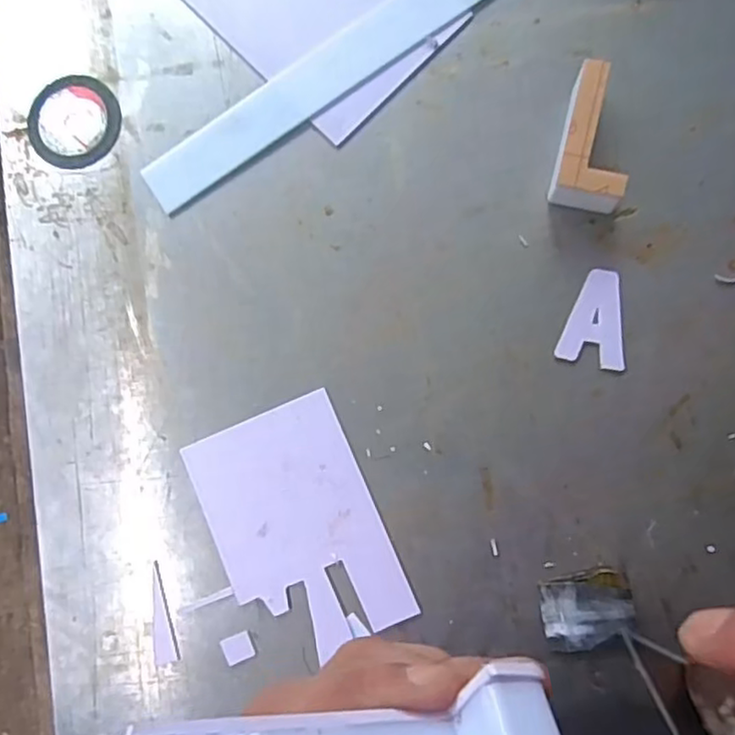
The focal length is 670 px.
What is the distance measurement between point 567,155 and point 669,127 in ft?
0.374

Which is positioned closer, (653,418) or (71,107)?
(653,418)

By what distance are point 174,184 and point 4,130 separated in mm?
177

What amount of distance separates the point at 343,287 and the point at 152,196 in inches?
7.93

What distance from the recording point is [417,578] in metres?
0.566

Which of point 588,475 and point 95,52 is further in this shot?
point 95,52

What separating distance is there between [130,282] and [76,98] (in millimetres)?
192

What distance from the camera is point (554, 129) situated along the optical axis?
0.619m

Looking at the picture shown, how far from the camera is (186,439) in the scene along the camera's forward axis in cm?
60.0

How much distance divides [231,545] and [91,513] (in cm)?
13.5

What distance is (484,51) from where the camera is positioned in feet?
2.087

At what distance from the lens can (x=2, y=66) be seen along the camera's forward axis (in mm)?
667

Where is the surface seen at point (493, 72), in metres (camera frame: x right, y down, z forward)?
(0.115, -0.269, 0.634)

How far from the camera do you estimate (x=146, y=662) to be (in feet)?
1.887

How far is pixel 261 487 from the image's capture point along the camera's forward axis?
0.584m

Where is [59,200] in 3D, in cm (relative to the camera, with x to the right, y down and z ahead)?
(-29.2, -15.8, 65.1)

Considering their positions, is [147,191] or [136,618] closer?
[136,618]

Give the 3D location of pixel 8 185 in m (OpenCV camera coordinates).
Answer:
(-0.343, -0.173, 0.657)

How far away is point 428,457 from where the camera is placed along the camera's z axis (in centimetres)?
58.1

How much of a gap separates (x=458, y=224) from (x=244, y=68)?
0.830 ft

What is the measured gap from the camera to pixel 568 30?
62.9 cm
